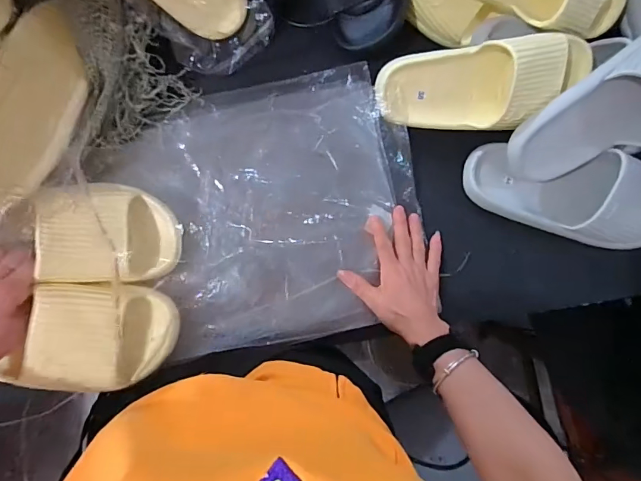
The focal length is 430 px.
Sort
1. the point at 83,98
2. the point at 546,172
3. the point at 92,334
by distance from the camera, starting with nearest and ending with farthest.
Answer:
the point at 92,334
the point at 83,98
the point at 546,172

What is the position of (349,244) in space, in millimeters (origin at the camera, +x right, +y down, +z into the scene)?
(36, 4, 524)

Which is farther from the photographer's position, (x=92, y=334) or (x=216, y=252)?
(x=216, y=252)

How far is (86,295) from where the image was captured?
405 mm

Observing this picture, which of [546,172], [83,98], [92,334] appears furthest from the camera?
[546,172]

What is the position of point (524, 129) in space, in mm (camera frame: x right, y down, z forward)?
(237, -129, 492)

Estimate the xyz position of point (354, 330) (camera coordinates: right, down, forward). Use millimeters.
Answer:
(42, 109, 520)

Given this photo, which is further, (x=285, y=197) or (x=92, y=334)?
(x=285, y=197)

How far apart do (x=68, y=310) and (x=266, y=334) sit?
0.673ft

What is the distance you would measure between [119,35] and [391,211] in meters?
0.360

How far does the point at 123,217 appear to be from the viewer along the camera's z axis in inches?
16.94

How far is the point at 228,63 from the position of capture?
499mm

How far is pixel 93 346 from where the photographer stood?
1.327 feet

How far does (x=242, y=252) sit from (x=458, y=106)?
0.324 m

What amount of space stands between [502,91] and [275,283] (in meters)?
0.358

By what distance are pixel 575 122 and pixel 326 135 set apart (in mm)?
292

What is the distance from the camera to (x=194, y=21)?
0.463 m

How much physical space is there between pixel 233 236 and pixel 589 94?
44.2 centimetres

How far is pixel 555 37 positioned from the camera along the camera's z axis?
1.565ft

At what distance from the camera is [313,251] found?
516 mm

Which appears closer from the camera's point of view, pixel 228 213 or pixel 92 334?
pixel 92 334

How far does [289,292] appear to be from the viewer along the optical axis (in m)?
0.513

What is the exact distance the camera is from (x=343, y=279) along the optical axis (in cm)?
51.4
